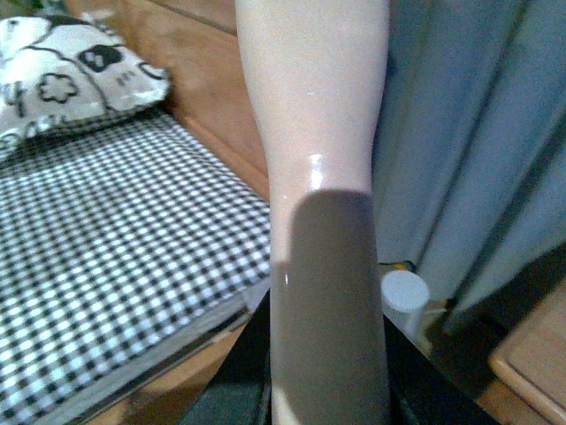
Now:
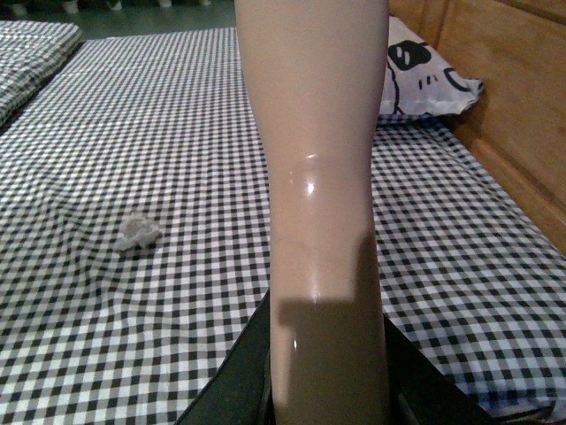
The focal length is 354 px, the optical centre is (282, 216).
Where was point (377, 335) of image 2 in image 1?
on the gripper
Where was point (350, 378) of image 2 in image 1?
on the gripper
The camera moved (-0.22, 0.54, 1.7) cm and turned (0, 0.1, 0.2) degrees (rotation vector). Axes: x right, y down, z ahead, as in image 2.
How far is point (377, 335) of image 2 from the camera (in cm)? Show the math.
In image 1: it moves with the camera, so can't triangulate
Depth ≈ 7.0 cm
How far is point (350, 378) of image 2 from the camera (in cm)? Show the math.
In image 1: it moves with the camera, so can't triangulate
Depth ≈ 6.5 cm
